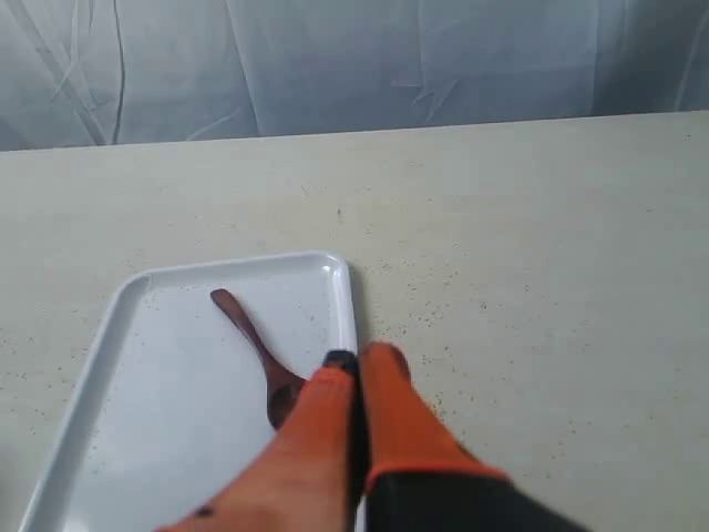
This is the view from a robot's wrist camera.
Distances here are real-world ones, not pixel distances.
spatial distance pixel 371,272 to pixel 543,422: 18.2 cm.
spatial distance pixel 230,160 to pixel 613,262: 41.8 cm.
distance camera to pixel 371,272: 46.4 cm.
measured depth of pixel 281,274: 46.7 cm.
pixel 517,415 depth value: 34.5 cm.
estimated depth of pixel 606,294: 42.3 cm.
